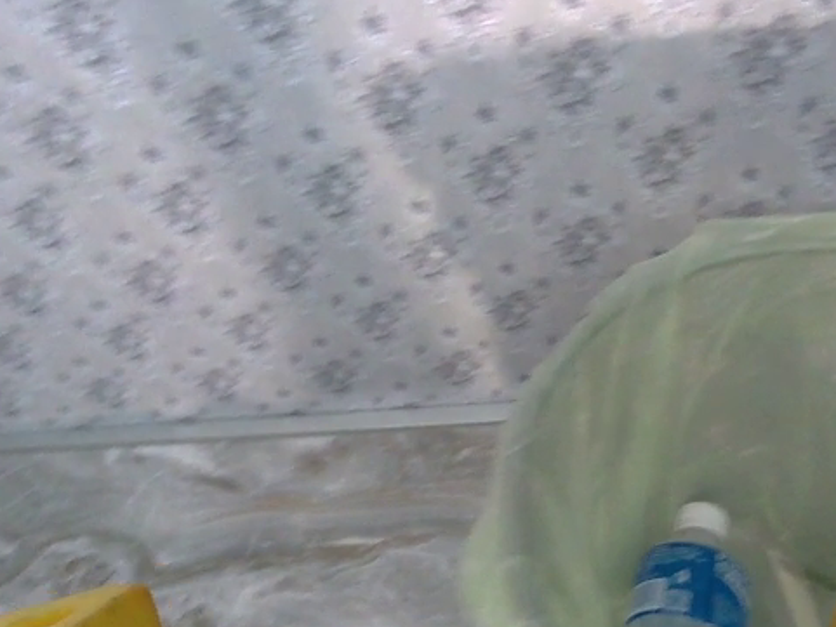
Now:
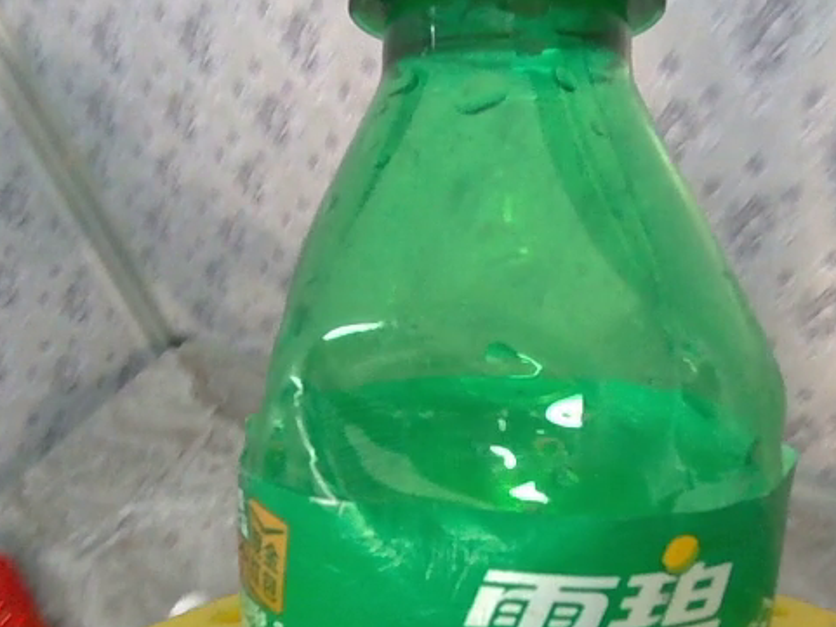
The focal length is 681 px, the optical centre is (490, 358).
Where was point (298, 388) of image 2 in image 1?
moved
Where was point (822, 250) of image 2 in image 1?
[407, 199]
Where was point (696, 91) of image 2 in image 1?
[225, 70]
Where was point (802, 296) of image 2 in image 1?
[407, 245]
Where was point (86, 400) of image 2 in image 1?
out of view
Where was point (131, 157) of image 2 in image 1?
out of view
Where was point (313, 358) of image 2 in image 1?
moved
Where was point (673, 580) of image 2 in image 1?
moved
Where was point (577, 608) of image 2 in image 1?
out of view
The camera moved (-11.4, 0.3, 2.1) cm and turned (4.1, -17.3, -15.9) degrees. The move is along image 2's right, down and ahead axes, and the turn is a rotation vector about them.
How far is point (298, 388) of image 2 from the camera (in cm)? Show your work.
In image 1: it moved, so can't triangulate
Depth ≈ 6.5 cm
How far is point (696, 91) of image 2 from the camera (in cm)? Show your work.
In image 1: (225, 70)
Lens distortion: small
Without the rotation = (225, 70) rotated by (-4.1, 17.3, 15.9) degrees = (518, 109)
Shift in x = 518 - 696 = -178 px
Pixels from centre = 518 - 490 = 28 px
Depth = (focal length · move right - pixels from centre · move ahead) / shift = (681 · (-11.4) - 28 · 2.1) / (-178) = (-7763.4 - 58.8) / (-178) = -7822.2 / (-178) = 43.9 cm
